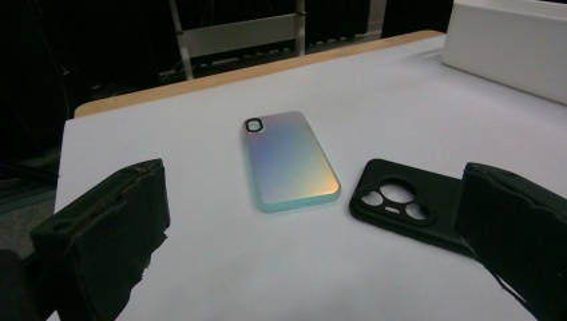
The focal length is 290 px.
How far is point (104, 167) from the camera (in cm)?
29.6
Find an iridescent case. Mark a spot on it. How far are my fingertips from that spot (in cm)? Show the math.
Where the fingertips would meet: at (308, 180), depth: about 11.4 cm
Iridescent case: at (294, 177), depth: about 26.9 cm
Forward = object depth - fingertip depth = 26.9 - 11.4 = 15.5 cm
Right of the fingertips: about 0.1 cm
Down from the fingertips: about 0.7 cm
Total distance = sqrt(forward^2 + right^2 + down^2) = sqrt(15.5^2 + 0.1^2 + 0.7^2) = 15.5 cm
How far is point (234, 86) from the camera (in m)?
0.444
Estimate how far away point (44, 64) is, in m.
1.097
